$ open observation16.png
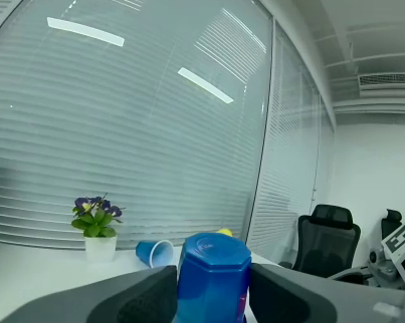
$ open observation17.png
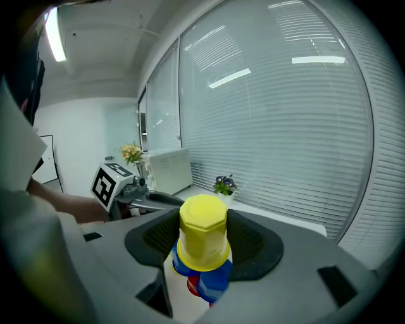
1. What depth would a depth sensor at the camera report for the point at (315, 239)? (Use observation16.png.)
86.0 cm
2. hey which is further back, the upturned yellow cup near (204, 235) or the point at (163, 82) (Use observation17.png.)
the point at (163, 82)
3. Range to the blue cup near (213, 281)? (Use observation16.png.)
7.0 cm
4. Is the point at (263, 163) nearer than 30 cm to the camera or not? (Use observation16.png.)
nope
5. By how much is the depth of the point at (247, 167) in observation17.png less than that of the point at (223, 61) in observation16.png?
16.8 cm
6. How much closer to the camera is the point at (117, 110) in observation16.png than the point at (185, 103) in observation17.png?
28.3 cm
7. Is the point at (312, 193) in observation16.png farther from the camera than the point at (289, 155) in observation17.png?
yep
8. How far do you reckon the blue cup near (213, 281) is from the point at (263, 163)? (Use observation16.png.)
69.5 cm
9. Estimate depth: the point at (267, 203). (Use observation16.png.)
77.1 cm
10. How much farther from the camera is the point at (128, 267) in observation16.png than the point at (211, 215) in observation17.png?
18.2 cm
